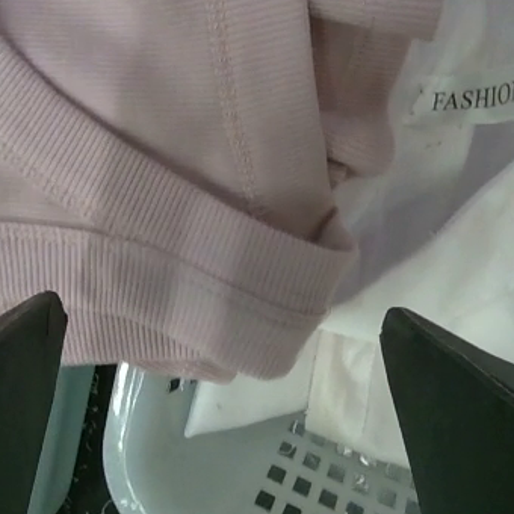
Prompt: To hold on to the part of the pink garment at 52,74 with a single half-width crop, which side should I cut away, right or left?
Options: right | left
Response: right

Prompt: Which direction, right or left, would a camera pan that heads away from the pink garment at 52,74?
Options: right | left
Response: right

